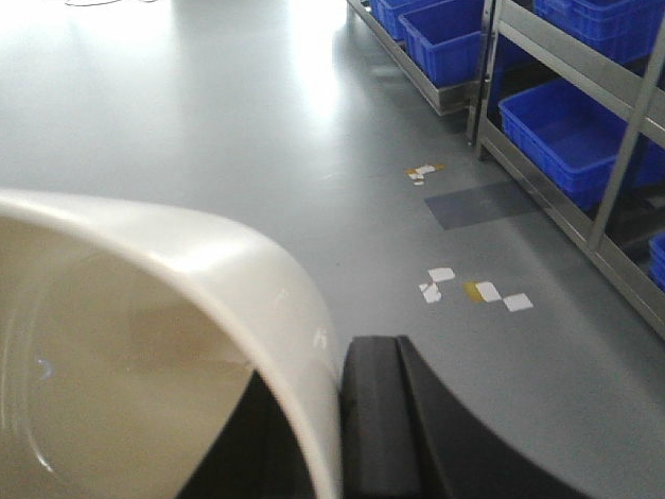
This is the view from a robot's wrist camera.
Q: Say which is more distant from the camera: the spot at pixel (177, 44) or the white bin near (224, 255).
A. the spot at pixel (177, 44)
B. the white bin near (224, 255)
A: A.
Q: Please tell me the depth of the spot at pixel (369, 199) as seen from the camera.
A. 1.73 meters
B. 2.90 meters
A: A.
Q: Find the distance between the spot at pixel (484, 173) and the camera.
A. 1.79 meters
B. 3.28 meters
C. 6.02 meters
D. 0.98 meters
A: A.
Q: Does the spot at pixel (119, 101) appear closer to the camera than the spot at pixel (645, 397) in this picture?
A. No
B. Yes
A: A.
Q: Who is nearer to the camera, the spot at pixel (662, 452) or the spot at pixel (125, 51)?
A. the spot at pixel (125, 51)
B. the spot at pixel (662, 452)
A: B.
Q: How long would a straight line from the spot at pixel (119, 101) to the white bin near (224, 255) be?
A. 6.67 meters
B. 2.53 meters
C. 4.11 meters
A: B.
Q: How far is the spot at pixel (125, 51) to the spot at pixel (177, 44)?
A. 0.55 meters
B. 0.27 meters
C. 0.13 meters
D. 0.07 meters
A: B.
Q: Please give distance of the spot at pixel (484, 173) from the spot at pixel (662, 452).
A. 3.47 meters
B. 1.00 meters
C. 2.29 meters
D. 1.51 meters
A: B.
